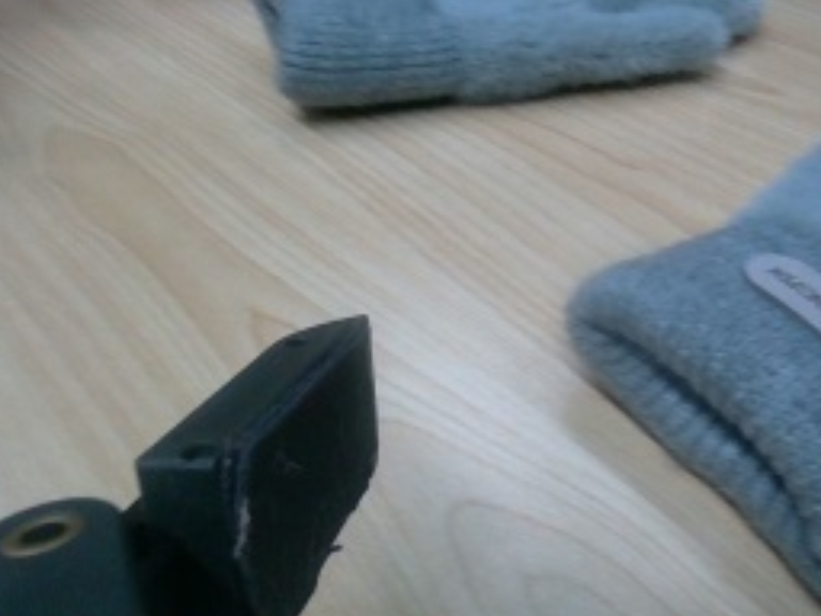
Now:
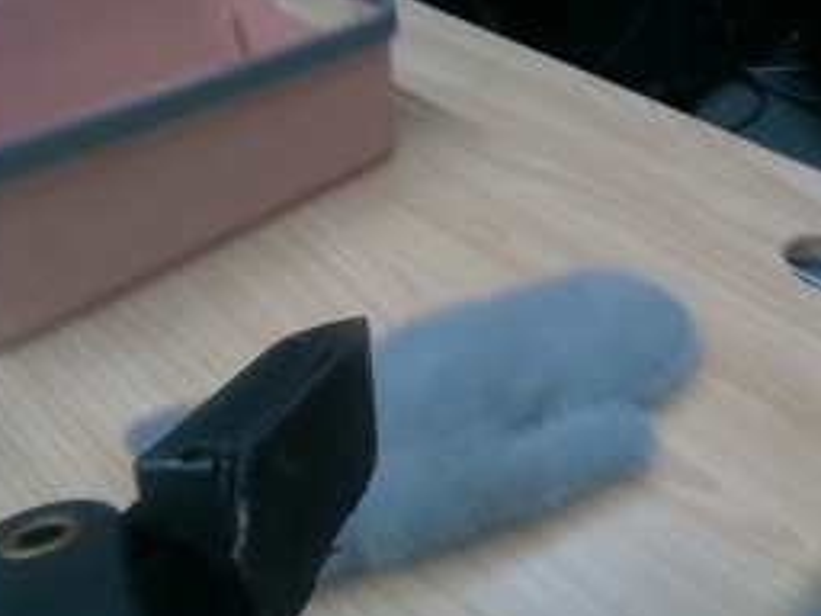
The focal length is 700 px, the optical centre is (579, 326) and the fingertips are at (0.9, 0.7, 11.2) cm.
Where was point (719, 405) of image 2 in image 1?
[781, 57]
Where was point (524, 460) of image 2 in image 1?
[609, 24]
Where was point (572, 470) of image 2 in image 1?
[652, 38]
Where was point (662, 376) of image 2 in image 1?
[729, 7]
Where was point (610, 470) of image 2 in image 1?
[682, 60]
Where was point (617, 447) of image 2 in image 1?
[691, 31]
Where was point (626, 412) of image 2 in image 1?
[699, 12]
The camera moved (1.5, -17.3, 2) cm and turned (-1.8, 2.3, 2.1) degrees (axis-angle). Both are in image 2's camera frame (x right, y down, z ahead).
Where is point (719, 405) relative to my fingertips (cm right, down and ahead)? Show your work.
Match in image 1: (781, 57)
Lens distortion: small
Corrected for the turn = (781, 57) rotated by (1.8, -2.3, -2.1) degrees = (743, 28)
Disparity in y = 28 - 405 = -377 px
Pixels from centre = 28 - 326 = -298 px
Depth = (focal length * move down - pixels from centre * move ahead) / disparity = (700 * (-17.3) - (-298) * 2) / (-377) = (-12110 - (-596)) / (-377) = -11514 / (-377) = 30.5 cm
Right of the camera = (x - centre x) * depth / focal length = (719 - 579) * 30.5 / 700 = 6.1 cm
Down from the camera = (y - centre y) * depth / focal length = (405 - 326) * 30.5 / 700 = 3.4 cm
From the fingertips = (right, down, depth) - fingertips = (6.1, 3.4, 30.5) - (0.9, 0.7, 11.2) = (5.2, 2.7, 19.3) cm
Between the fingers? no
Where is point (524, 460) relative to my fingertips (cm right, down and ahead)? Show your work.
Match in image 1: (609, 24)
Lens distortion: small
Corrected for the turn = (609, 24) rotated by (1.8, -2.3, -2.1) degrees = (569, -3)
Disparity in y = -3 - 460 = -463 px
Pixels from centre = -3 - 326 = -329 px
Depth = (focal length * move down - pixels from centre * move ahead) / disparity = (700 * (-17.3) - (-329) * 2) / (-463) = (-12110 - (-658)) / (-463) = -11452 / (-463) = 24.7 cm
Right of the camera = (x - centre x) * depth / focal length = (524 - 579) * 24.7 / 700 = -1.9 cm
Down from the camera = (y - centre y) * depth / focal length = (460 - 326) * 24.7 / 700 = 4.7 cm
From the fingertips = (right, down, depth) - fingertips = (-1.9, 4.7, 24.7) - (0.9, 0.7, 11.2) = (-2.8, 4.0, 13.5) cm
Between the fingers? no
